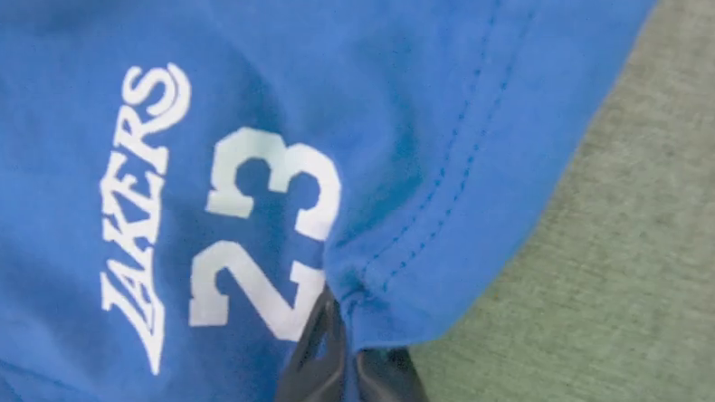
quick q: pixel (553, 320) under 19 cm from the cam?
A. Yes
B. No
A
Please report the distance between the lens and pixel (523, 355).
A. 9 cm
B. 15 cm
A
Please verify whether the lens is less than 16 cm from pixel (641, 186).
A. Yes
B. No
A
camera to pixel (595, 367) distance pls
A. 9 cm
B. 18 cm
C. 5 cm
A
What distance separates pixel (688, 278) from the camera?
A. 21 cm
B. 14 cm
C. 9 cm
C
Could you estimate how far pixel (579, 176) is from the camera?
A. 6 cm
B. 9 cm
B
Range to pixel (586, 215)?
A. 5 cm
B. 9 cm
B
